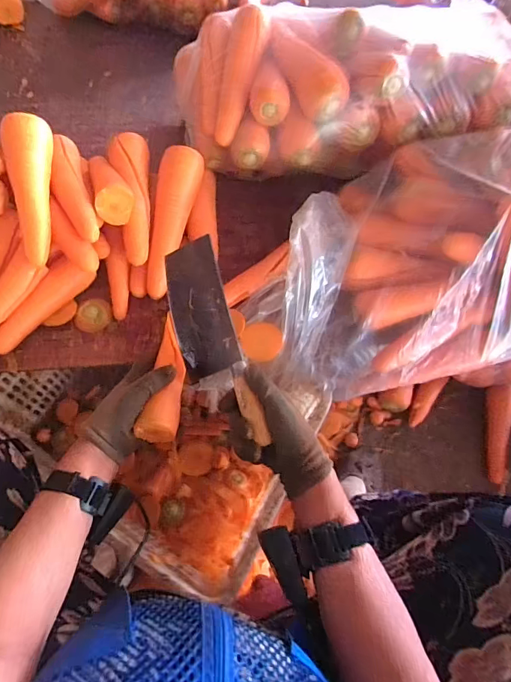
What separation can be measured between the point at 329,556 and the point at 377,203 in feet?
1.516

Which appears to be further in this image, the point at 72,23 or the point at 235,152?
the point at 72,23

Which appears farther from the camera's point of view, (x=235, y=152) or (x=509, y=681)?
(x=235, y=152)

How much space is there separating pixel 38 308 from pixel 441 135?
0.626 meters

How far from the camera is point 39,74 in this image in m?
0.786

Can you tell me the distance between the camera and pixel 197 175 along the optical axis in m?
0.585

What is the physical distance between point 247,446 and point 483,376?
0.631m

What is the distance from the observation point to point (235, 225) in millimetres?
675

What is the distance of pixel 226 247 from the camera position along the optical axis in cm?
64.7

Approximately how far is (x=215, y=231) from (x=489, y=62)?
429 millimetres

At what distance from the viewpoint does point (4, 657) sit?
0.307 metres

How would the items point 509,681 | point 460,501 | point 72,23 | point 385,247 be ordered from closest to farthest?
point 509,681 → point 460,501 → point 385,247 → point 72,23

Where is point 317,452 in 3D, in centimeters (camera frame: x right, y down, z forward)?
(6.5, 12.1, 44.3)

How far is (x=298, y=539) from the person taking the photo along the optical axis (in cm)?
42.2

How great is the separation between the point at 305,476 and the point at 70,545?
0.251 metres

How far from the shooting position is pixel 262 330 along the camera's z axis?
1.902 ft

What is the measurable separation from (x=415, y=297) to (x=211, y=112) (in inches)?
15.35

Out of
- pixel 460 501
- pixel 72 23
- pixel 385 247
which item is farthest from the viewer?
pixel 72 23

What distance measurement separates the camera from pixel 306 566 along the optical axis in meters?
0.412

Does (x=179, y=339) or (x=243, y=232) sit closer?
(x=179, y=339)

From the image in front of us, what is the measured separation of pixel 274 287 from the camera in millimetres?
603

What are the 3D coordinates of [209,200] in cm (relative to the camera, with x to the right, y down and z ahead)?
(-7.6, -22.3, 63.5)

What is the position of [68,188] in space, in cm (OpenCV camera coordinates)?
(-25.3, -20.4, 51.7)
